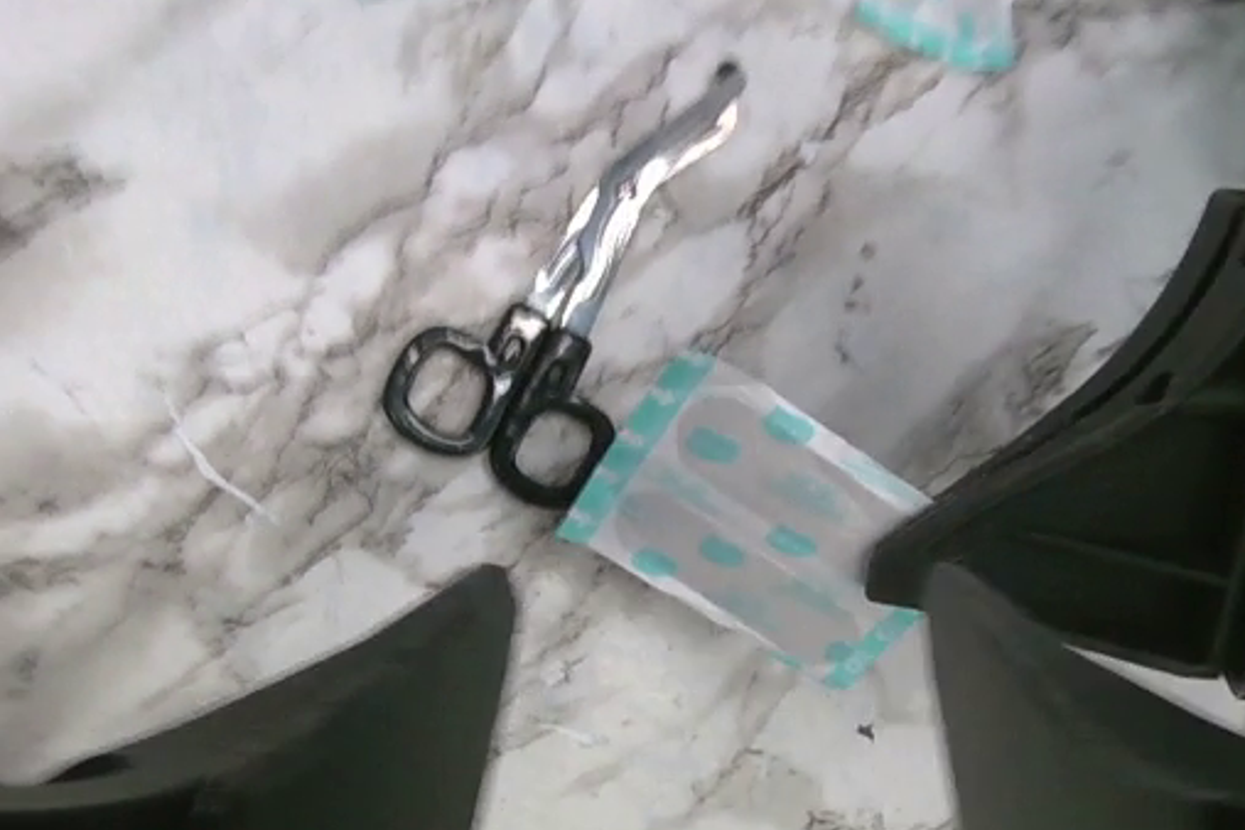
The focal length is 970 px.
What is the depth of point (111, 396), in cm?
22.2
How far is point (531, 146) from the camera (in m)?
0.27
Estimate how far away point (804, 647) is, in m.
0.25
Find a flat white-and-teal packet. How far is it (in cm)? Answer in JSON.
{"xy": [745, 514], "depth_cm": 23.5}
